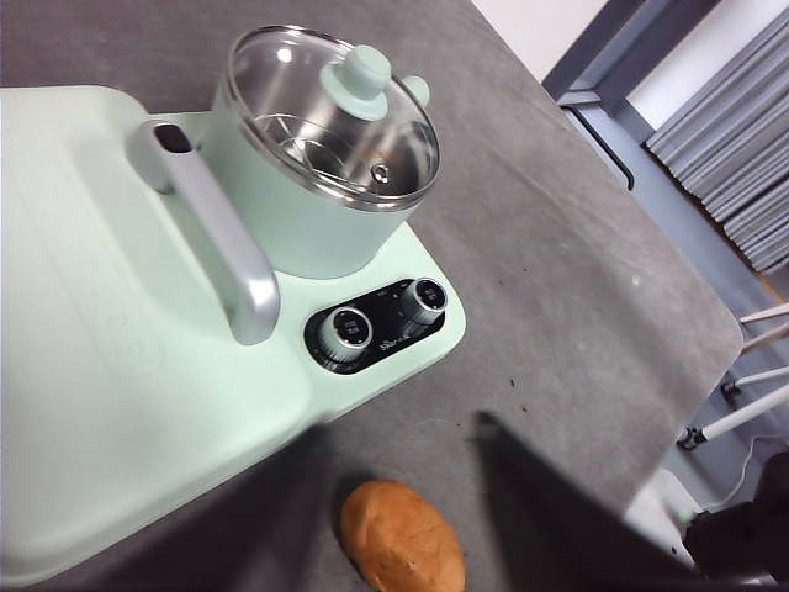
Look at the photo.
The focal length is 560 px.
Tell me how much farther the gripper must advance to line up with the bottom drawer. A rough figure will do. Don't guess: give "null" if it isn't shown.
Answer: null
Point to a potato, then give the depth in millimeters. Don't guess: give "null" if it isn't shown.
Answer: <403, 538>, 345 mm
